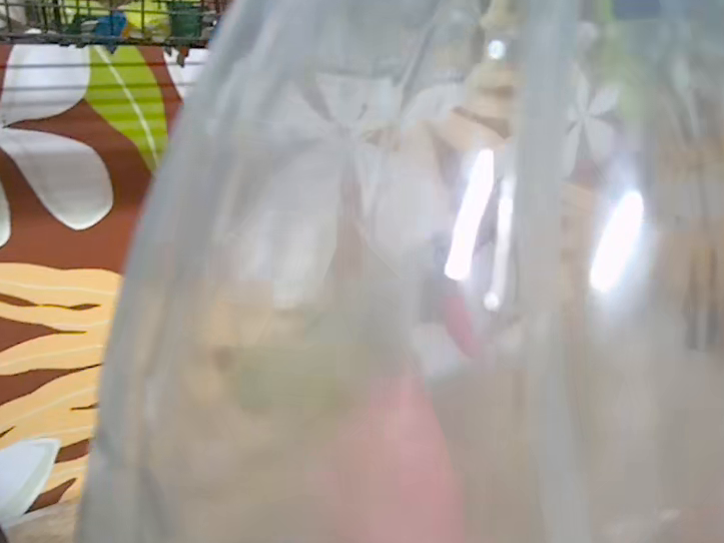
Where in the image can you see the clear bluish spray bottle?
(502,393)

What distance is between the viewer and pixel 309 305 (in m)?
0.096

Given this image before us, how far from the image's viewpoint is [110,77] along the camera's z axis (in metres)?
0.474

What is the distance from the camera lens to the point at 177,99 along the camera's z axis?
0.497 m

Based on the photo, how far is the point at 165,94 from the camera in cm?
49.3

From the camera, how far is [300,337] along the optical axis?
9.5 centimetres

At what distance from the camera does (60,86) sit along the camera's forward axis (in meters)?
0.463

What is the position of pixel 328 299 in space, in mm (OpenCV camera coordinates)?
(-4, 4, 96)

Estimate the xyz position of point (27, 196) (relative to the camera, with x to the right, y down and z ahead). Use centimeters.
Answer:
(-20.4, -4.0, 46.6)

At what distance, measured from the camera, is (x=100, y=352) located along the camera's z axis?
508 mm

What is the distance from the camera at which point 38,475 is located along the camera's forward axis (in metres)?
0.505
